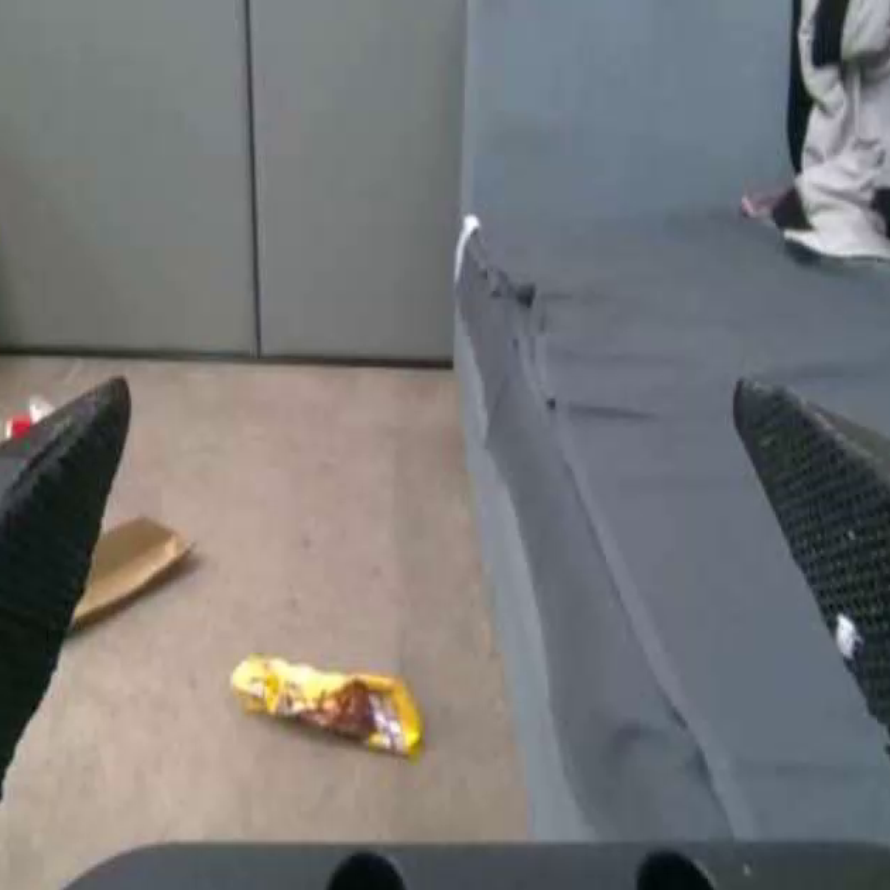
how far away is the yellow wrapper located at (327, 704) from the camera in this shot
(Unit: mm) It's roughly 699 millimetres from the lens.
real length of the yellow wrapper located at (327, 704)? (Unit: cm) It measures roughly 20.3 centimetres.
